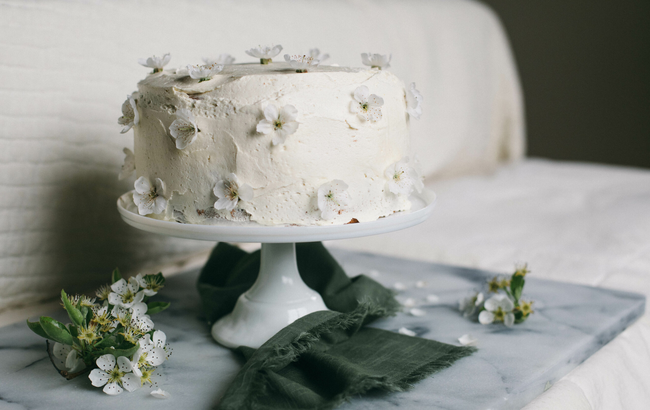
Now find how far the white cake stand at (276, 266) is from the white frosted cake at (271, 145). -> 12.9 cm.
Give your best guess for how wide the blossom sprig with leaves at (109, 334) is. -> 9.2 cm.
What distance separates the blossom sprig with leaves at (109, 334) from the camera? -> 62.3 cm.
Along whichever side is longest, how long is the white frosted cake? -> 20.4 cm.
How long is it, the white cake stand? -> 24.1 cm.
Tell me how far into the scene the white frosted cake sits, measured from the camera. -> 62.9 cm.
